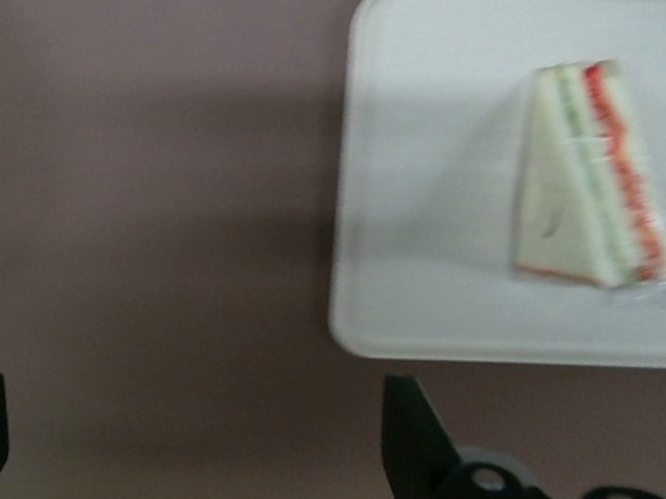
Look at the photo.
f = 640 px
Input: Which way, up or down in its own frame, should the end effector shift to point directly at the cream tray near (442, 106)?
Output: up
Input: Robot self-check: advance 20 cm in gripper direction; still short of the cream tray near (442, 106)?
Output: yes
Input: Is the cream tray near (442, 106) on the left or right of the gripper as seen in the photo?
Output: right
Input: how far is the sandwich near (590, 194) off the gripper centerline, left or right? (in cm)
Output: 21.3 to the right
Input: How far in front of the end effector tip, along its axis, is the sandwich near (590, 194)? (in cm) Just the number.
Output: 21.0
